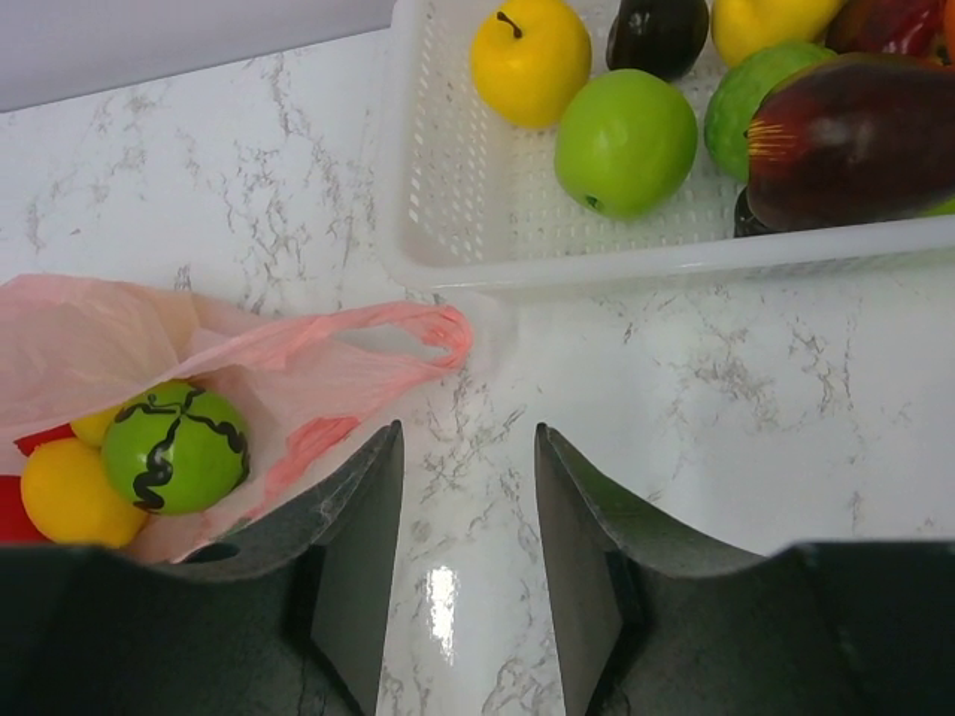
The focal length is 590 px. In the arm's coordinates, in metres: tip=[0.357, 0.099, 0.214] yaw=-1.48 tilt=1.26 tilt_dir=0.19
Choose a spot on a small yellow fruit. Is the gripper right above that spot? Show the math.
Small yellow fruit: at (748, 26)
Where the gripper would land: (577, 523)
Offset right in the image ≈ 0.128 m
Offset up in the image ≈ 0.270 m
Image right, in the arm's axes = (cos(yaw), sin(yaw)) = (cos(-1.48), sin(-1.48)) = (0.091, -0.996)
Image up, in the arm's axes = (-sin(yaw), cos(yaw)) = (0.996, 0.091)
Move = offset right × image right + offset up × image up = 0.128 × (0.091, -0.996) + 0.270 × (0.996, 0.091) = (0.281, -0.103) m
Goal = tip + move = (0.357, 0.099) + (0.281, -0.103) = (0.638, -0.004) m
Length of the move = √(0.281² + (-0.103)²) = 0.299 m
Lined up (within 0.02 m)? 0.299 ≥ 0.02, so no
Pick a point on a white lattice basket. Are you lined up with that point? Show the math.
White lattice basket: at (475, 215)
Where the gripper would land: (577, 523)
Offset right in the image ≈ -0.048 m
Offset up in the image ≈ 0.192 m
Image right, in the arm's axes = (cos(yaw), sin(yaw)) = (cos(-1.48), sin(-1.48)) = (0.091, -0.996)
Image up, in the arm's axes = (-sin(yaw), cos(yaw)) = (0.996, 0.091)
Move = offset right × image right + offset up × image up = -0.048 × (0.091, -0.996) + 0.192 × (0.996, 0.091) = (0.187, 0.065) m
Goal = tip + move = (0.357, 0.099) + (0.187, 0.065) = (0.544, 0.164) m
Length of the move = √(0.187² + 0.065²) = 0.198 m
Lined up (within 0.02 m)? 0.198 ≥ 0.02, so no
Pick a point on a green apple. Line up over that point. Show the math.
Green apple: at (624, 155)
Where the gripper would land: (577, 523)
Offset right in the image ≈ 0.048 m
Offset up in the image ≈ 0.179 m
Image right, in the arm's axes = (cos(yaw), sin(yaw)) = (cos(-1.48), sin(-1.48)) = (0.091, -0.996)
Image up, in the arm's axes = (-sin(yaw), cos(yaw)) = (0.996, 0.091)
Move = offset right × image right + offset up × image up = 0.048 × (0.091, -0.996) + 0.179 × (0.996, 0.091) = (0.183, -0.032) m
Goal = tip + move = (0.357, 0.099) + (0.183, -0.032) = (0.540, 0.067) m
Length of the move = √(0.183² + (-0.032)²) = 0.186 m
Already lined up (within 0.02 m)? 0.186 ≥ 0.02, so no
